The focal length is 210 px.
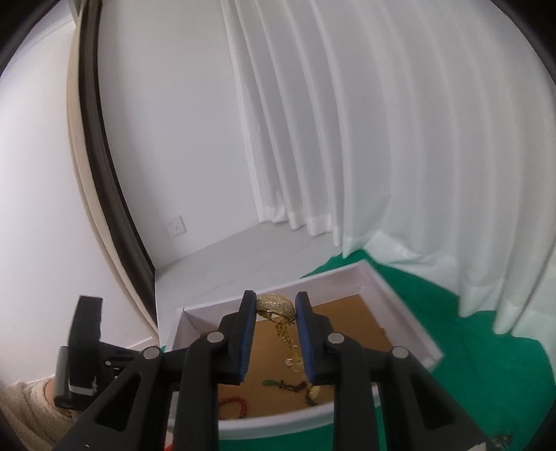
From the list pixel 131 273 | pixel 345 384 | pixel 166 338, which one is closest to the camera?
pixel 345 384

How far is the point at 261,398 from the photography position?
329mm

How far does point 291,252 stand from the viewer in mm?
830

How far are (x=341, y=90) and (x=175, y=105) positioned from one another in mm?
727

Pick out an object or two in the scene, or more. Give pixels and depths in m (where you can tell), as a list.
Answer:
- box (399, 305): 0.347 m
- gold necklace (278, 305)

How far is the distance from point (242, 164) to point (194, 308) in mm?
746

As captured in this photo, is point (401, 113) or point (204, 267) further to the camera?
point (204, 267)

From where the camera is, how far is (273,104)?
72.4 cm

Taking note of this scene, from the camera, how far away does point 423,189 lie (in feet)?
1.407

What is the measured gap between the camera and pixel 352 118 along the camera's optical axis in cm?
47.5

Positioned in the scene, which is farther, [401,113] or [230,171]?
[230,171]

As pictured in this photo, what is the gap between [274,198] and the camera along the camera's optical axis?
1.031 metres

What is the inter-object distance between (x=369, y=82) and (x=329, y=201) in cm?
48.4

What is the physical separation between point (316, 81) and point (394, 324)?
27.13 inches

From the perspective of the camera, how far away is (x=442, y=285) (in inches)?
17.66

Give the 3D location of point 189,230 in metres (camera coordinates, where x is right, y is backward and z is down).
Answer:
(-0.416, -0.987, -0.043)

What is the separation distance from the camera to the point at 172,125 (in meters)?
0.779

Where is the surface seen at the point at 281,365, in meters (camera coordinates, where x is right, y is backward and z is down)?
(0.015, -0.395, 0.267)
